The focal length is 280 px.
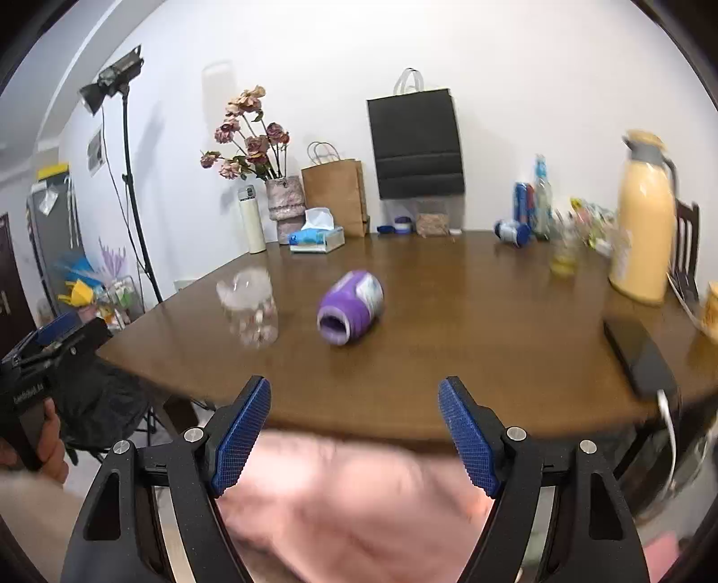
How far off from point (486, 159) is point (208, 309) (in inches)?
35.27

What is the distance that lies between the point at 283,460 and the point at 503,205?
929 mm

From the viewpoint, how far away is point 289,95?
31.19 inches

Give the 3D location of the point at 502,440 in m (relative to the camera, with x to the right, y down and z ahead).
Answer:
(0.046, 0.043, 0.070)

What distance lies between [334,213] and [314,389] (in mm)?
745

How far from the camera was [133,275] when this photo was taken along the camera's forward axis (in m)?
1.55

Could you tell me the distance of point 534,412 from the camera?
18.8 cm

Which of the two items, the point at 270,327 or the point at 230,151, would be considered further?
the point at 230,151

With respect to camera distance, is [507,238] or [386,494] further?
[507,238]

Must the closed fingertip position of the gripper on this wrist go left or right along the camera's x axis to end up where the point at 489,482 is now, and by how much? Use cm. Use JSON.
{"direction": "right", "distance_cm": 3.7}

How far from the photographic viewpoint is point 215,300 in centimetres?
54.0

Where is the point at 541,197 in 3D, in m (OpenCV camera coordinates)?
(0.596, -0.337, 0.697)

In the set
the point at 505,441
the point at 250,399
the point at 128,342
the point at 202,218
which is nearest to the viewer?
the point at 505,441

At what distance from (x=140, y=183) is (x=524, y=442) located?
1882mm

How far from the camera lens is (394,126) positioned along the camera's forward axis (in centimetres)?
67.7

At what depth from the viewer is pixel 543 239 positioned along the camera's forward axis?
698 millimetres

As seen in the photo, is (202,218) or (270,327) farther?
(202,218)

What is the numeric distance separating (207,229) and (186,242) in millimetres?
199

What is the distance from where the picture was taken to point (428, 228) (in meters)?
0.81

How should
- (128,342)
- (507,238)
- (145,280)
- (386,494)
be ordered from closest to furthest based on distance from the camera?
(386,494), (128,342), (507,238), (145,280)

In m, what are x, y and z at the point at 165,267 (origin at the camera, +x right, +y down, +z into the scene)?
(-1.158, -0.209, 1.384)

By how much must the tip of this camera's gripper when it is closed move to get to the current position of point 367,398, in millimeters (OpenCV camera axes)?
(10, 52, 117)

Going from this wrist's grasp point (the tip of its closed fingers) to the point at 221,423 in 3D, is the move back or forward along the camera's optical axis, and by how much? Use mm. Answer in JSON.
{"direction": "back", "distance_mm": 52}

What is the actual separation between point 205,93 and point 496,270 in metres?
1.35

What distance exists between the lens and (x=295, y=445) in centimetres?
24.0

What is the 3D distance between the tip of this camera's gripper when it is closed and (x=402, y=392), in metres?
0.13

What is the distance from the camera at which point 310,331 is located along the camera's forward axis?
376 mm
